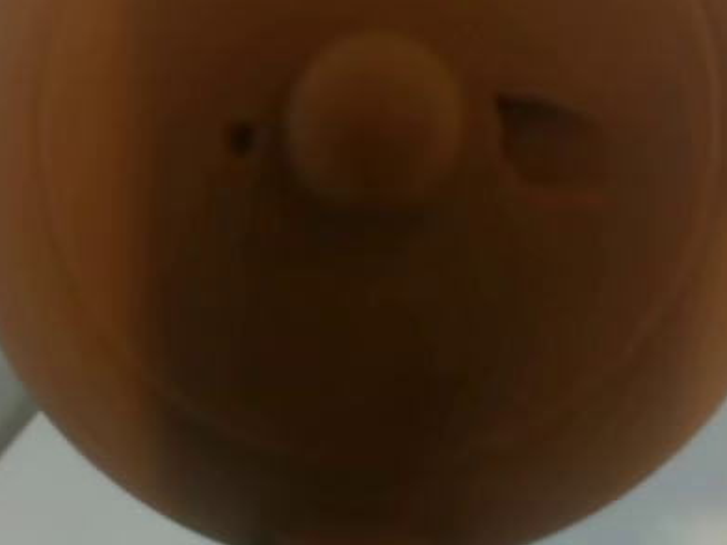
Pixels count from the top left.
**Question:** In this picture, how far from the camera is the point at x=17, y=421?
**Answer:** about 13 inches

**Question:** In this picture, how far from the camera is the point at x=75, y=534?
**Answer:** about 12 inches

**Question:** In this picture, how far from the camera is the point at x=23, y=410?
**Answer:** about 13 inches

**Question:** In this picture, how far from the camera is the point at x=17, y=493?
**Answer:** about 12 inches

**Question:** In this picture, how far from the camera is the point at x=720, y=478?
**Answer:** about 10 inches

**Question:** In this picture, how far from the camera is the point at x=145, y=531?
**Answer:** about 12 inches

